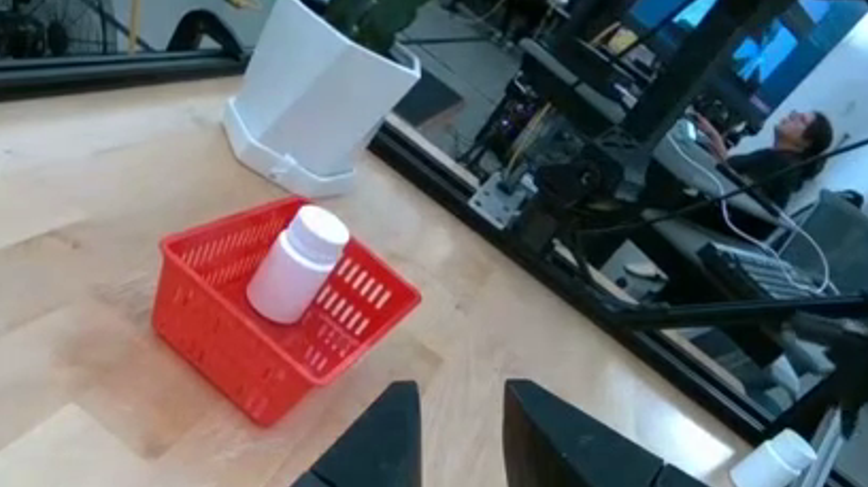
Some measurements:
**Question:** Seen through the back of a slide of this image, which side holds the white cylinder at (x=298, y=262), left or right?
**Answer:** right

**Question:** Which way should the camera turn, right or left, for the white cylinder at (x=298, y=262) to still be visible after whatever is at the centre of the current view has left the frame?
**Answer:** left

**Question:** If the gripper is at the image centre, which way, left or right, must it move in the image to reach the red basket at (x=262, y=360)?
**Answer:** left

